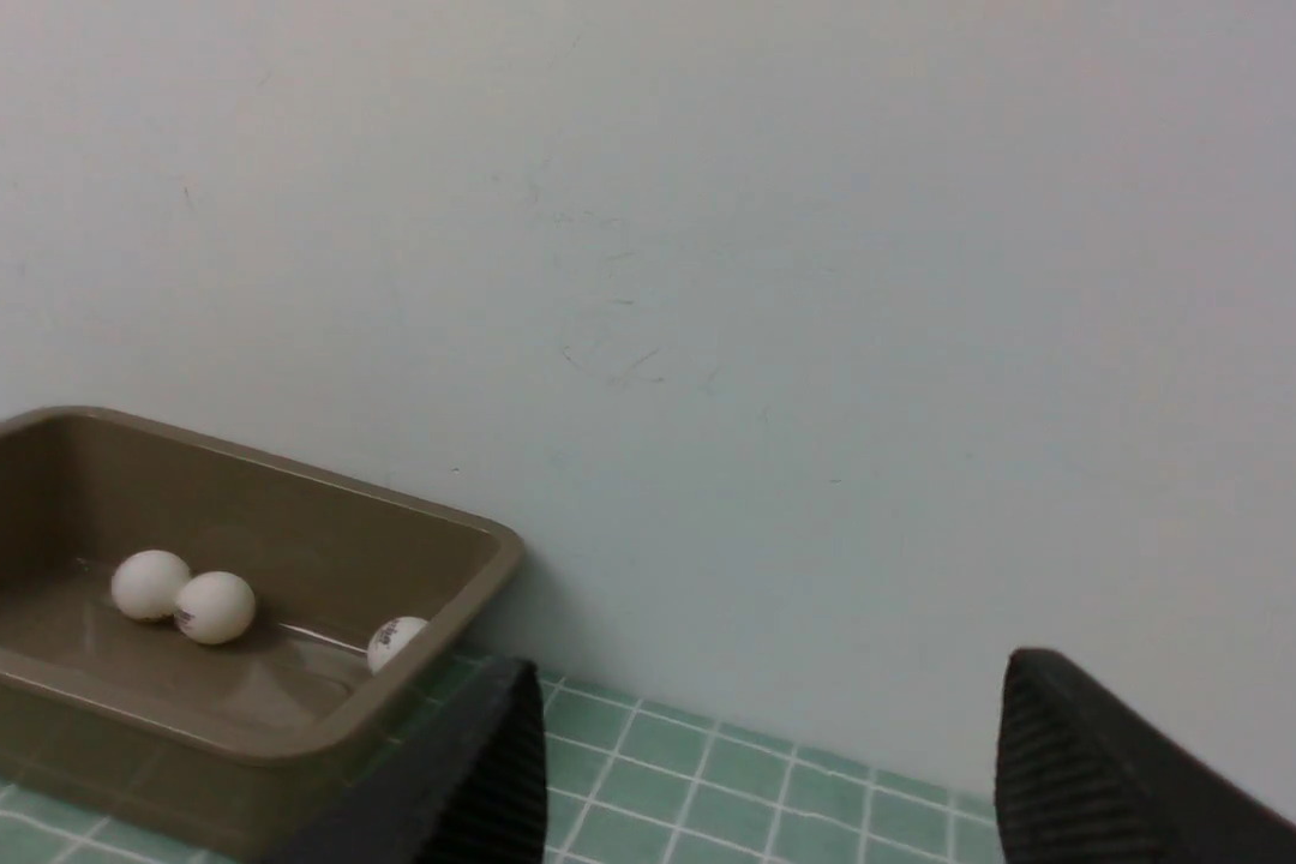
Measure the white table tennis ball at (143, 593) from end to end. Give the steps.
Real span: about 3.9 cm
Opposite edges: (132, 618), (163, 551)
Span in the image = sqrt((163 - 132)^2 + (618 - 551)^2) = 74 px
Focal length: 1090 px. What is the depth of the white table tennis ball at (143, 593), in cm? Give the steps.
Distance = focal length * real span / span in the image = 1090 * 3.9 / 74 = 57.4 cm
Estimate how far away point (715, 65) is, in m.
0.522
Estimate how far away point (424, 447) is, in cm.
62.6
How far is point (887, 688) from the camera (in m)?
0.626
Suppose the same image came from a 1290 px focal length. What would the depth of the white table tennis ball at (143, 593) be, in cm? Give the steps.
Distance = focal length * real span / span in the image = 1290 * 3.9 / 74 = 68.0 cm
